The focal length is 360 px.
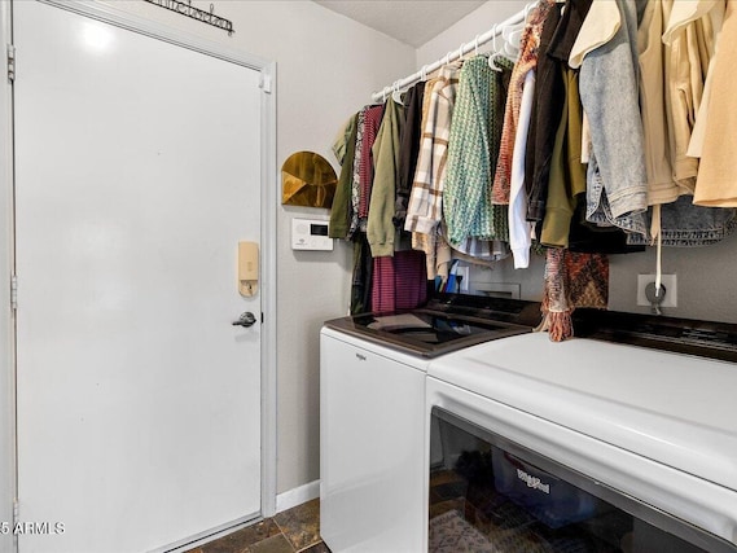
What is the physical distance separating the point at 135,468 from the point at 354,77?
2137 millimetres

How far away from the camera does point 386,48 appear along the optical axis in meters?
2.12

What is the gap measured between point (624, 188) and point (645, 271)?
1.95 ft

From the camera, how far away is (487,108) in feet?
4.03

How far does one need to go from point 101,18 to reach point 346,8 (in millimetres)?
1098

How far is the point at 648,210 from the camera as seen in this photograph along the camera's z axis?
89cm

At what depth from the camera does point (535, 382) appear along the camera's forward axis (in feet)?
2.44

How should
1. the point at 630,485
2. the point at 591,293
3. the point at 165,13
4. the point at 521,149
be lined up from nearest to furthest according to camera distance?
the point at 630,485, the point at 521,149, the point at 591,293, the point at 165,13

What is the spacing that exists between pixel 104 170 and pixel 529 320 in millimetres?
1715

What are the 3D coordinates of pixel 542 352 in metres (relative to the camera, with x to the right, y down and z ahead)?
(0.48, 0.21, 0.97)

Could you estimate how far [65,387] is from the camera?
138cm

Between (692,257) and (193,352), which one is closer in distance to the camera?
(692,257)

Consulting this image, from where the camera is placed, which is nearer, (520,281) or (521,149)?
(521,149)

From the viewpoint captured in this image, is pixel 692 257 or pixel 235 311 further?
pixel 235 311

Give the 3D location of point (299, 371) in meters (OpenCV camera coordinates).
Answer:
(-0.35, 0.49, 1.88)

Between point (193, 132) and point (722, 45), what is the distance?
67.2 inches

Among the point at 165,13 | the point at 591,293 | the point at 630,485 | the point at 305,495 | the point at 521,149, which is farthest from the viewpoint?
the point at 305,495

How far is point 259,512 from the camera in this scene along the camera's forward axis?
177 cm

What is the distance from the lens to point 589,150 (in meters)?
0.85

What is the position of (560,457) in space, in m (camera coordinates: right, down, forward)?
(0.37, 0.35, 0.67)

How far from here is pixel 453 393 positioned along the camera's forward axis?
0.88m

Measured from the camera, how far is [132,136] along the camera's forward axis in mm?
1466

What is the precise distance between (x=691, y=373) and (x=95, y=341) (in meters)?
1.87
